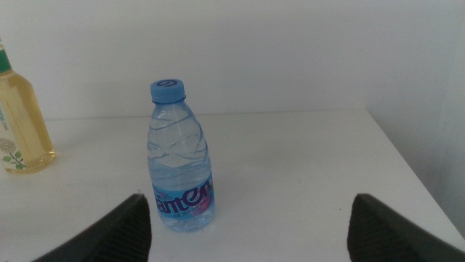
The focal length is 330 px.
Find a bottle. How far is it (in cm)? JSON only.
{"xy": [179, 167], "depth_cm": 32.7}
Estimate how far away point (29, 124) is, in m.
0.479
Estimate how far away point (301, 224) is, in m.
0.367
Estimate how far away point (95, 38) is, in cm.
59.9
